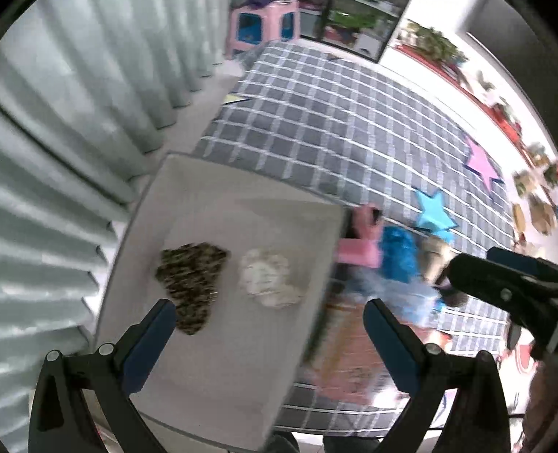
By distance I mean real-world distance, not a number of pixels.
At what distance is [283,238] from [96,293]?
92.2cm

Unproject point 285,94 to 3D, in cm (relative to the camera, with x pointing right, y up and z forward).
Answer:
(1.3, 24.5, 36.2)

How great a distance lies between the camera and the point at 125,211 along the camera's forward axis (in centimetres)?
77.7

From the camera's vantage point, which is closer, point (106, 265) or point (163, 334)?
point (163, 334)

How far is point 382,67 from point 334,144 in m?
1.494

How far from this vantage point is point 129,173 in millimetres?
776

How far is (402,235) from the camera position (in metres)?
0.279

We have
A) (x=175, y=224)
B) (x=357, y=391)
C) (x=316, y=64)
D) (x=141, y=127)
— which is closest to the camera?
(x=357, y=391)

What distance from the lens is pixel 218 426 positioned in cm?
16.5

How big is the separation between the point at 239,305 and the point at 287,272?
73 mm

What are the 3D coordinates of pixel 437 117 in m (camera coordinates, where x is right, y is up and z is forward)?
(0.399, 0.279, 0.407)

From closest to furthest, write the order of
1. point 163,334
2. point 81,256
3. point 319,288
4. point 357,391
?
1. point 163,334
2. point 357,391
3. point 319,288
4. point 81,256

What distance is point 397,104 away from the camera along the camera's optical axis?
39.6cm

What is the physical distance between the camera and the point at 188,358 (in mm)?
233

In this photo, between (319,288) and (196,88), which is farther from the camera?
(196,88)

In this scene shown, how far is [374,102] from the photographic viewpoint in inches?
15.24

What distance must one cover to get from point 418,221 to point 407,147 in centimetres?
15.1

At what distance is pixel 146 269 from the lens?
0.237 m

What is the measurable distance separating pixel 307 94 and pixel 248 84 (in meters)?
0.113

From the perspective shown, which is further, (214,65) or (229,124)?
(214,65)

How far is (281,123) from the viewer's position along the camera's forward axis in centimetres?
34.3

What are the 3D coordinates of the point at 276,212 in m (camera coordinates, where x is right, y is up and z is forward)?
(-0.003, 0.018, 0.286)

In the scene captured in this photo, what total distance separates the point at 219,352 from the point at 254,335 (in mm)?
50
